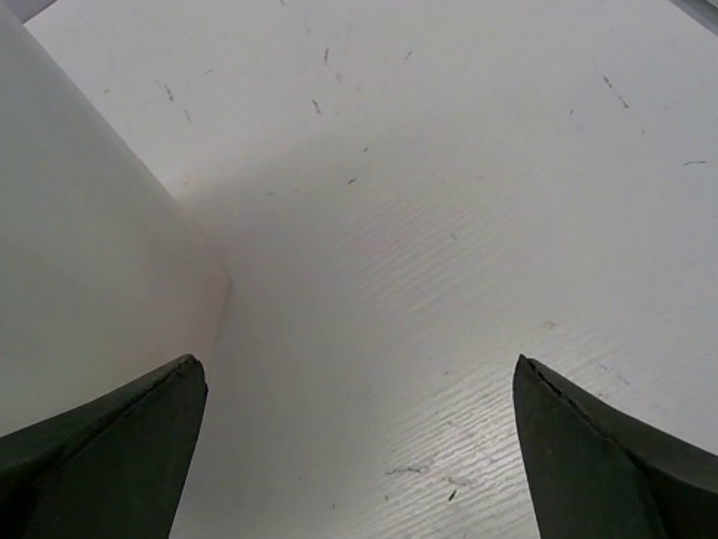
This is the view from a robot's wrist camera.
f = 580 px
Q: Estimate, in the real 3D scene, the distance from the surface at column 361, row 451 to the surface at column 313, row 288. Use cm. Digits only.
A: 9.0
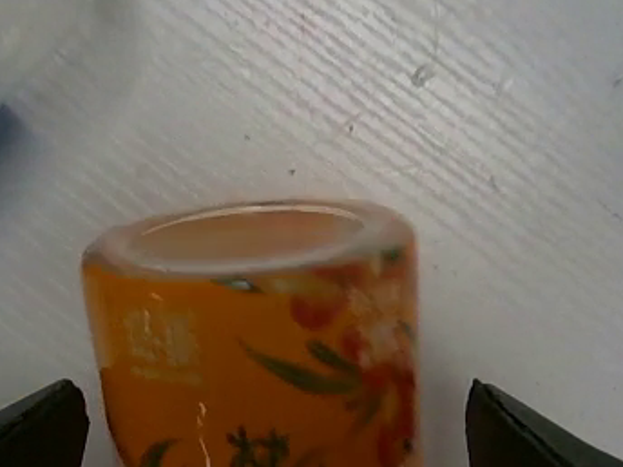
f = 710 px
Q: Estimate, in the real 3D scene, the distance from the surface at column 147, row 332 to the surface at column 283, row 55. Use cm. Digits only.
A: 9.2
